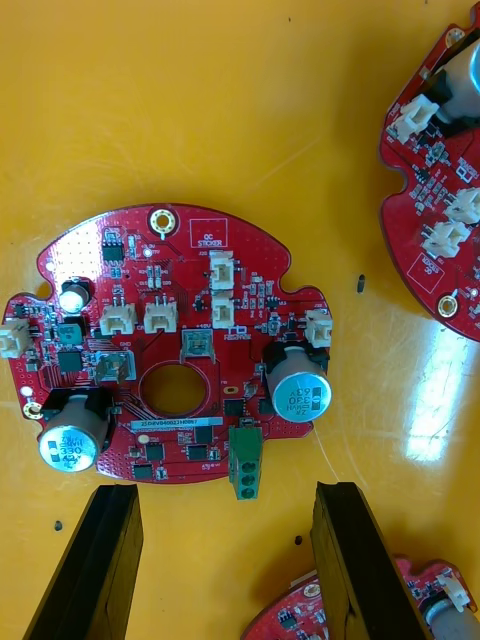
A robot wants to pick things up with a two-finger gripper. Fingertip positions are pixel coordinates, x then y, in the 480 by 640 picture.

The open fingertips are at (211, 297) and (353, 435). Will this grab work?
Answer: Yes

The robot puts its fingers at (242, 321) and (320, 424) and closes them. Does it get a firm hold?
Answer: Yes

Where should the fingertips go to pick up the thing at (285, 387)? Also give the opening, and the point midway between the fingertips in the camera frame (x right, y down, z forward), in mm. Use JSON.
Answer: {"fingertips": [[225, 354], [362, 358]], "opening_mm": 40, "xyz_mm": [18, 13, 110]}

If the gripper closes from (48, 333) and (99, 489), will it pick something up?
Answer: Yes

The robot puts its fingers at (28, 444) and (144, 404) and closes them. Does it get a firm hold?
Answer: Yes

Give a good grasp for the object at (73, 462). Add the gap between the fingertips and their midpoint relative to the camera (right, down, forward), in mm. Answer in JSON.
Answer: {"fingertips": [[13, 420], [149, 416]], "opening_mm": 39, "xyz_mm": [-43, 31, 113]}

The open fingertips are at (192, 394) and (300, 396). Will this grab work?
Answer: No

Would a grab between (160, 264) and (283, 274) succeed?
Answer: Yes

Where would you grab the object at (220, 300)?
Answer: [[163, 264], [281, 281]]

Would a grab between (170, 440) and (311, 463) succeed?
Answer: Yes

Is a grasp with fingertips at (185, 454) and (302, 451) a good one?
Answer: Yes

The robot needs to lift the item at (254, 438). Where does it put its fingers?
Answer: [[193, 448], [289, 456]]

